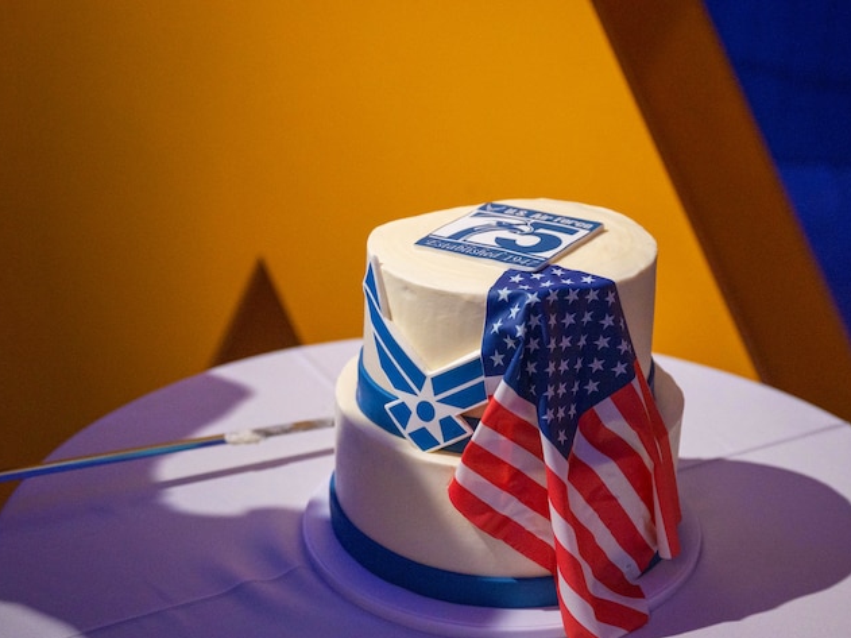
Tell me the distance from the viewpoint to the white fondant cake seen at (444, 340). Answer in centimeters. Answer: 104.1 cm
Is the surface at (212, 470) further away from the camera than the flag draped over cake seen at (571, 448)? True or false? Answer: true
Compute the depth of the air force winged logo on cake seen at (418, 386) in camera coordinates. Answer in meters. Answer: 1.049 m
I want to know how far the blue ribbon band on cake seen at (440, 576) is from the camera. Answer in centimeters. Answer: 107.3 cm
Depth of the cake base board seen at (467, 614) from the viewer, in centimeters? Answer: 105.9 cm
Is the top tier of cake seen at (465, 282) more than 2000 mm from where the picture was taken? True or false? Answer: false
